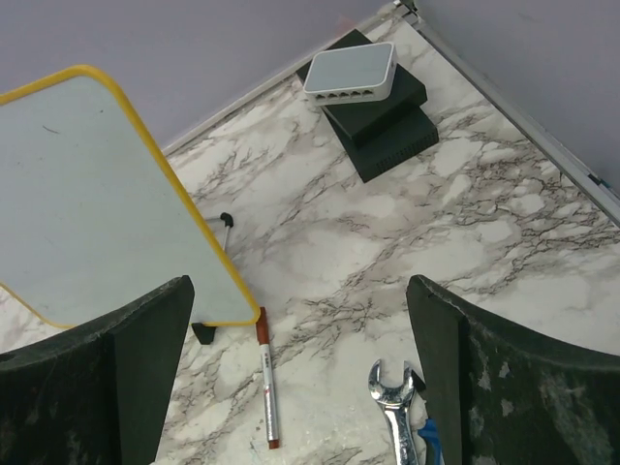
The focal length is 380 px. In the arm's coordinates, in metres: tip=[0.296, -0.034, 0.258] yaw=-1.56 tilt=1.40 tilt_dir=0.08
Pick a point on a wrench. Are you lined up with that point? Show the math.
Wrench: pixel (392, 399)
Going straight down, the gripper lands at: (409, 377)
Offset right in the image ≈ -0.018 m
Offset up in the image ≈ -0.018 m
Image right, in the arm's axes = (cos(yaw), sin(yaw)) = (cos(-1.56), sin(-1.56)) = (0.011, -1.000)
Image up, in the arm's axes = (-sin(yaw), cos(yaw)) = (1.000, 0.011)
Move = offset right × image right + offset up × image up = -0.018 × (0.011, -1.000) + (-0.018) × (1.000, 0.011) = (-0.018, 0.018) m
Goal = tip + move = (0.296, -0.034) + (-0.018, 0.018) = (0.278, -0.016) m
Distance to move = √((-0.018)² + 0.018²) = 0.025 m
Lined up (within 0.02 m)? 0.025 ≥ 0.02, so no
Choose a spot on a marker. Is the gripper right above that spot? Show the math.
Marker: pixel (262, 325)
Going straight down, the gripper lands at: (409, 377)
Offset right in the image ≈ -0.151 m
Offset up in the image ≈ 0.066 m
Image right, in the arm's axes = (cos(yaw), sin(yaw)) = (cos(-1.56), sin(-1.56)) = (0.011, -1.000)
Image up, in the arm's axes = (-sin(yaw), cos(yaw)) = (1.000, 0.011)
Move = offset right × image right + offset up × image up = -0.151 × (0.011, -1.000) + 0.066 × (1.000, 0.011) = (0.064, 0.152) m
Goal = tip + move = (0.296, -0.034) + (0.064, 0.152) = (0.360, 0.118) m
Distance to move = √(0.064² + 0.152²) = 0.165 m
Lined up (within 0.02 m)? 0.165 ≥ 0.02, so no
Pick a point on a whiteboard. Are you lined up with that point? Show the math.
Whiteboard: pixel (102, 223)
Going straight down, the gripper lands at: (409, 377)
Offset right in the image ≈ -0.234 m
Offset up in the image ≈ 0.129 m
Image right, in the arm's axes = (cos(yaw), sin(yaw)) = (cos(-1.56), sin(-1.56)) = (0.011, -1.000)
Image up, in the arm's axes = (-sin(yaw), cos(yaw)) = (1.000, 0.011)
Move = offset right × image right + offset up × image up = -0.234 × (0.011, -1.000) + 0.129 × (1.000, 0.011) = (0.126, 0.235) m
Goal = tip + move = (0.296, -0.034) + (0.126, 0.235) = (0.422, 0.201) m
Distance to move = √(0.126² + 0.235²) = 0.267 m
Lined up (within 0.02 m)? 0.267 ≥ 0.02, so no
